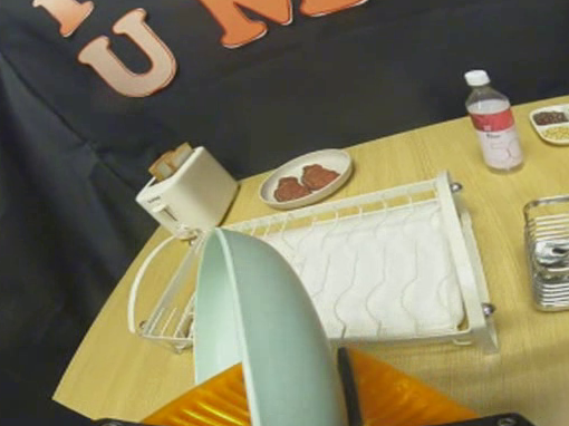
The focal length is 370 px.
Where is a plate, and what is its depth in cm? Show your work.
Position in the image: (328, 158)
Edges: (259, 194), (351, 166)
Apparent size = √((351 - 259)² + (194 - 166)²) = 96 px
True size ≈ 19.5 cm
Distance from the camera = focal length · true size / apparent size = 370 · 19.5 / 96 = 75.2 cm
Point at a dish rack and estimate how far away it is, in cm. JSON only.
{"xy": [378, 248], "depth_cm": 47.4}
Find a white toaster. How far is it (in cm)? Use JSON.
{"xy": [184, 200], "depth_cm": 67.8}
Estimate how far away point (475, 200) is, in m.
0.48
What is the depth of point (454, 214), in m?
0.35
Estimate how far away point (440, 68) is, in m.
0.64
